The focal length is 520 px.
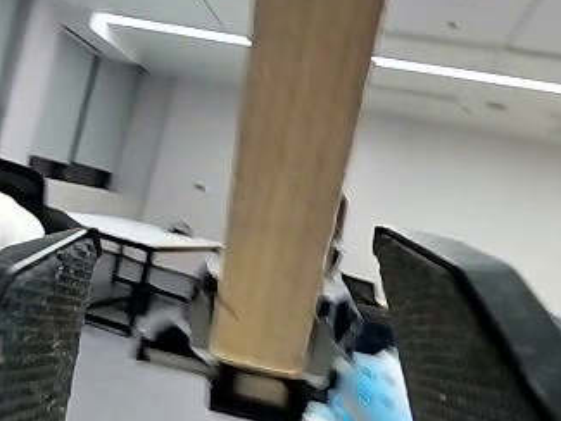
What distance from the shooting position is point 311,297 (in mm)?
168

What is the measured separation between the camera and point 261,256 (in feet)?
0.536

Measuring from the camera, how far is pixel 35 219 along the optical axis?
135.5 cm

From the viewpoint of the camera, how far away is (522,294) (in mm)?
70

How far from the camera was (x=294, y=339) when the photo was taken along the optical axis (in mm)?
173

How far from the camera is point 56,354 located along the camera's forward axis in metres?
0.080

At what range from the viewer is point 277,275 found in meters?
0.165

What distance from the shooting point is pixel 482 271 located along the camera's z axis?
0.074 m
